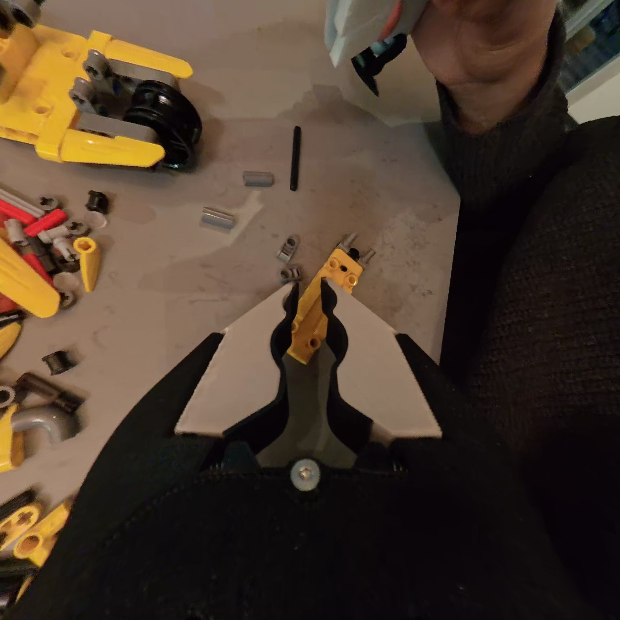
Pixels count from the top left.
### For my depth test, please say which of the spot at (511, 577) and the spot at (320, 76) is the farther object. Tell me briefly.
The spot at (320, 76), by depth.

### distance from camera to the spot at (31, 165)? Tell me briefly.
11.6 cm from the camera.

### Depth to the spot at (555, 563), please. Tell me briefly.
Depth: 4.5 cm.

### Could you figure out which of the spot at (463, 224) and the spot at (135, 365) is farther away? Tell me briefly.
The spot at (463, 224).

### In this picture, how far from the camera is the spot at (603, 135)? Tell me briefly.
It's roughly 18.5 cm from the lens.

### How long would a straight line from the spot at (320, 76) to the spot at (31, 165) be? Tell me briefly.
I'd say 19.0 cm.

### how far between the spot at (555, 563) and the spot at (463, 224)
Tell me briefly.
I'd say 26.2 cm.

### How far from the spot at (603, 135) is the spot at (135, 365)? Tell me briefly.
33.1 cm

